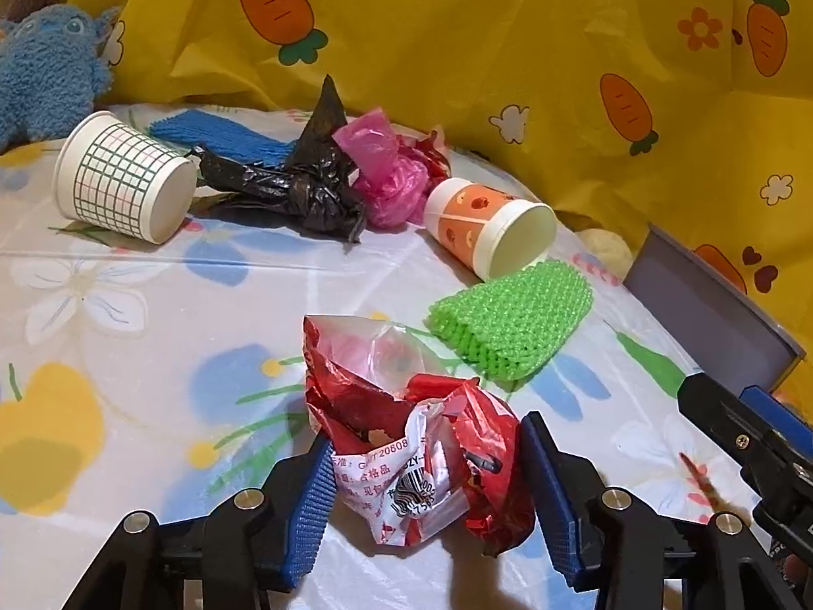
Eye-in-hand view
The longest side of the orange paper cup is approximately 4 inches.
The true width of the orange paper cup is 2 inches.
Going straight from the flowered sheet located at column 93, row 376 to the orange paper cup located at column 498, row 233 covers 9 inches.
